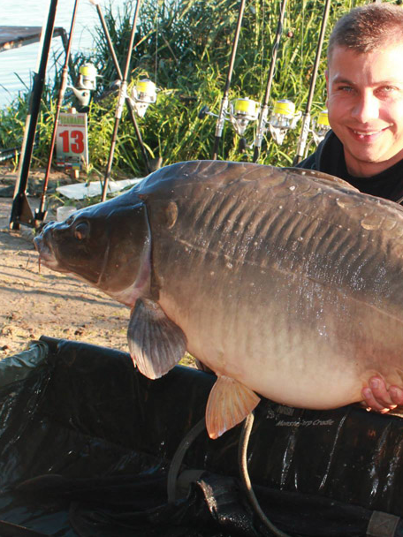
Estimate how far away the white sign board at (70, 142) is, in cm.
453.5
